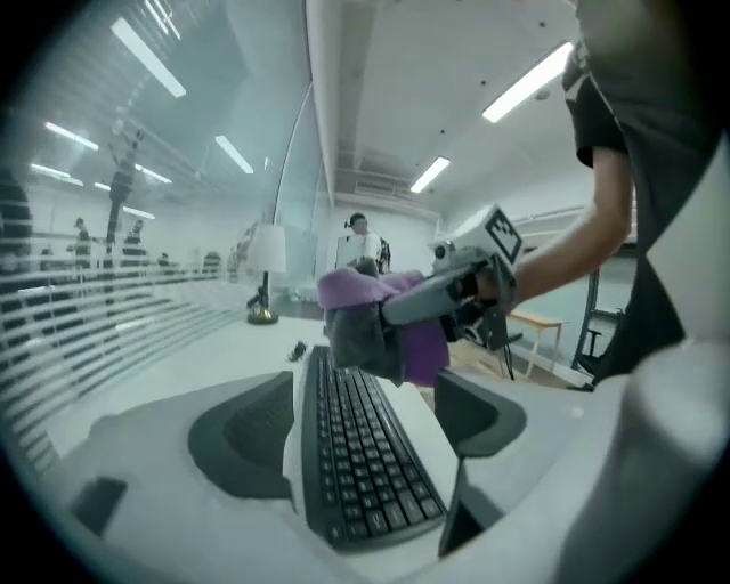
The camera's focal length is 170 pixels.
For the log: distance between pixel (460, 157) and the cloth at (376, 319), in cm? Roughly is fine. Format: JSON
Answer: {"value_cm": 384}
Where in the image can you see a keyboard? Format: JSON
Answer: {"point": [359, 446]}
Give me the difference in range between pixel (472, 179) and pixel (431, 329), the first being farther. (Unit: cm) Roughly is fine. Format: JSON
Answer: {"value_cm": 282}
